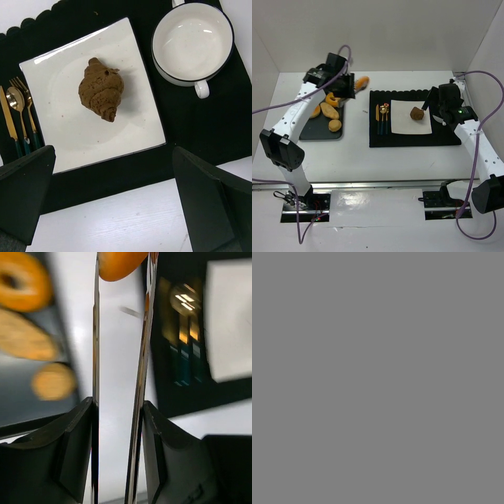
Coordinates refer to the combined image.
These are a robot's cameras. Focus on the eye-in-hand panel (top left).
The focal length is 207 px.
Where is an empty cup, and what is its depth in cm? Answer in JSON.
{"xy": [192, 42], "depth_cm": 30.6}
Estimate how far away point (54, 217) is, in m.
0.395
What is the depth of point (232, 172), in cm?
31.8
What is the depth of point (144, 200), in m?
0.353
